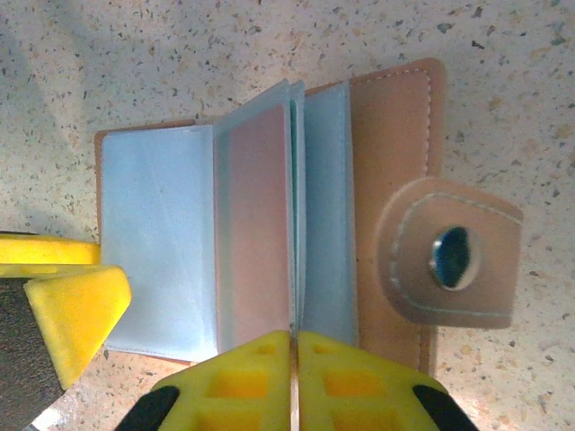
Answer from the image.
Input: Camera-to-reddish credit card at (x=256, y=224) range? Round it.
Output: 12 centimetres.
Input: Camera-to-spot at (x=199, y=207) range? Round it.
Output: 14 centimetres.
Input: Camera-to-spot at (x=105, y=62) range? Round it.
Output: 17 centimetres.
Input: Camera-to-spot at (x=326, y=172) range? Round it.
Output: 11 centimetres.
Input: Camera-to-spot at (x=296, y=125) range? Round it.
Output: 10 centimetres.
Input: Camera-to-spot at (x=463, y=370) range? Round it.
Output: 11 centimetres.
